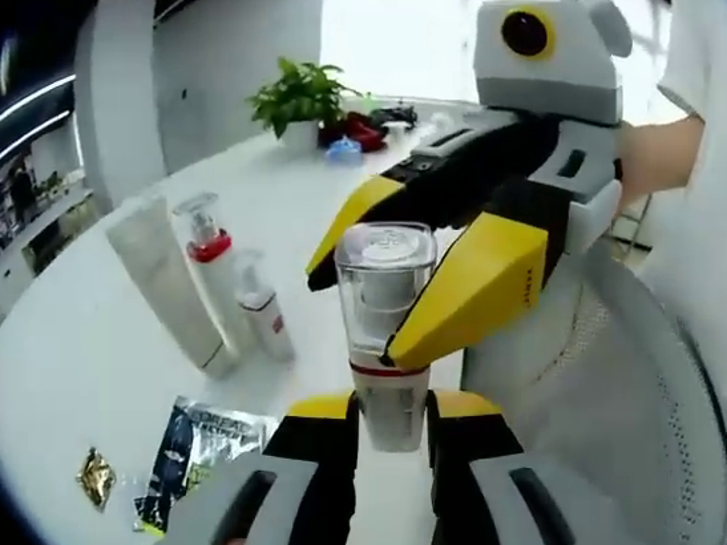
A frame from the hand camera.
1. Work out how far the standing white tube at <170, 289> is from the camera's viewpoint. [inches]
Approximately 7.3 in.
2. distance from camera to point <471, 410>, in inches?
Approximately 3.3 in.
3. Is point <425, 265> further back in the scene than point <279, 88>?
Nope.
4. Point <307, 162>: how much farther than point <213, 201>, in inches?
Approximately 25.5 in.
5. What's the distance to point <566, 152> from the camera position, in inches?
Approximately 3.1 in.
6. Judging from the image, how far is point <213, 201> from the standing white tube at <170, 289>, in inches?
Approximately 3.1 in.
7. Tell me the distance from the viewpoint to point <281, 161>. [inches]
Approximately 35.5 in.
